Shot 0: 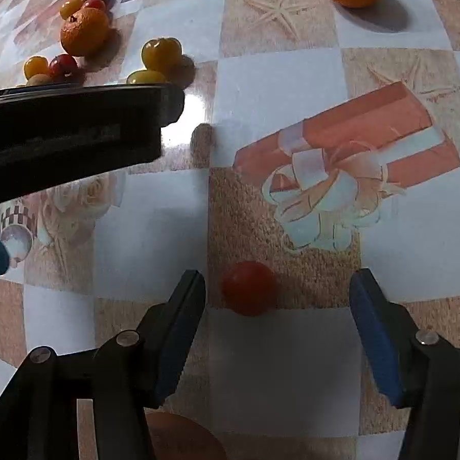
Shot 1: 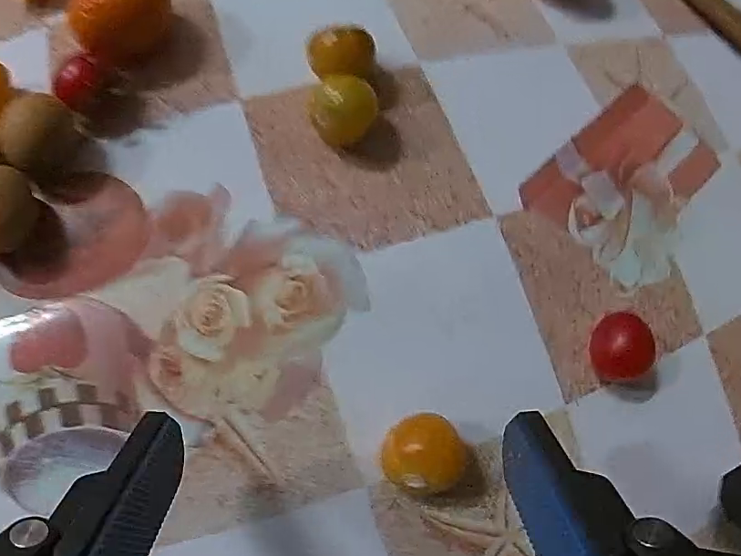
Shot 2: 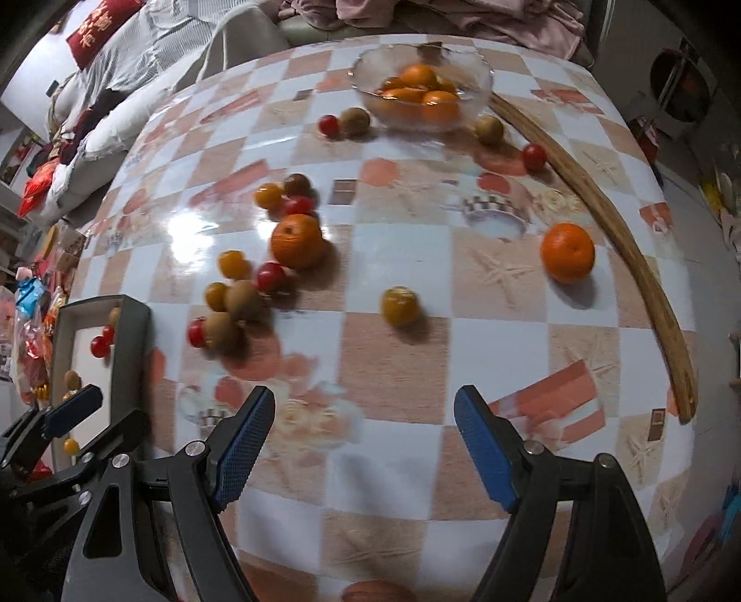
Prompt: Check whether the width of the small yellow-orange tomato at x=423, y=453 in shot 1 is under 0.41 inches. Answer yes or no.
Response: No.

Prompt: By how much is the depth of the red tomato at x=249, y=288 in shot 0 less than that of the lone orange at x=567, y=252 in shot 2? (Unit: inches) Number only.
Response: 0.8

